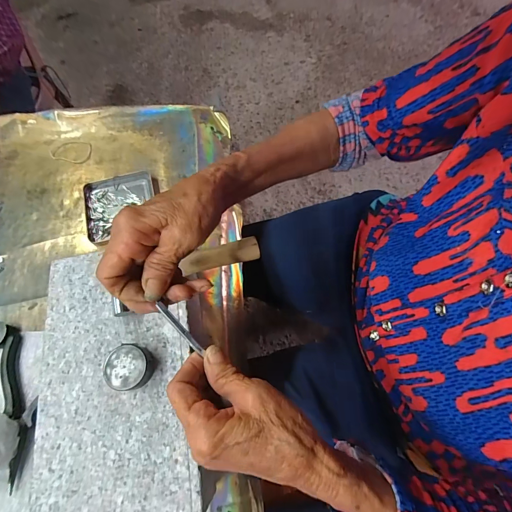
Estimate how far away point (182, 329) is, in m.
0.224
